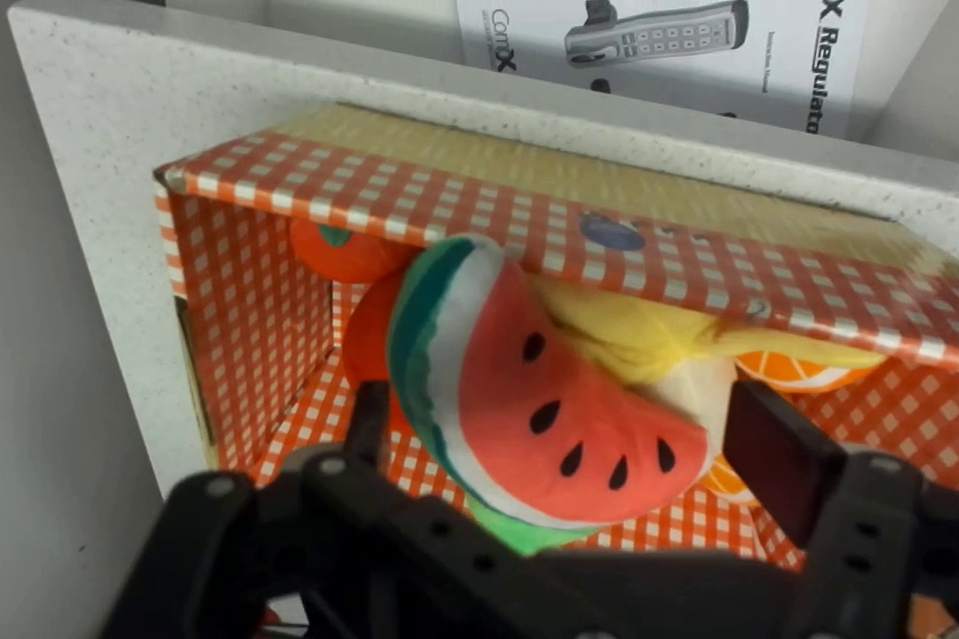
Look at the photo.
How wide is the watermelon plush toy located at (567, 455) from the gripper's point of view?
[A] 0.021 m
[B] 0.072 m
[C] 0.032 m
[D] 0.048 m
[D] 0.048 m
